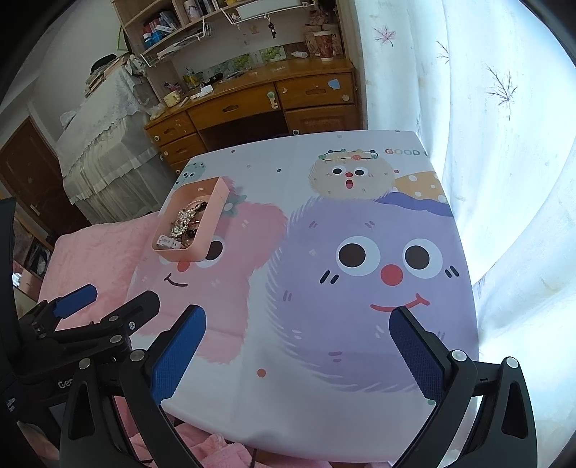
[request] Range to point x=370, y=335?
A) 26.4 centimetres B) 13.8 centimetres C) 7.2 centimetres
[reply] A
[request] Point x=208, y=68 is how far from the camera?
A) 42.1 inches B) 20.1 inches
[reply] A
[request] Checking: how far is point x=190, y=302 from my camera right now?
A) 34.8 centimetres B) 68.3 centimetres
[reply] A
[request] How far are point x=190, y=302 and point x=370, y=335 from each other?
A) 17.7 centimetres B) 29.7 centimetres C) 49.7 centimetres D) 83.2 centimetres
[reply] B
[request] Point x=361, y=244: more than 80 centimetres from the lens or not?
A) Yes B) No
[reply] B
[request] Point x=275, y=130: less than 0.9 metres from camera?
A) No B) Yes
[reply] A
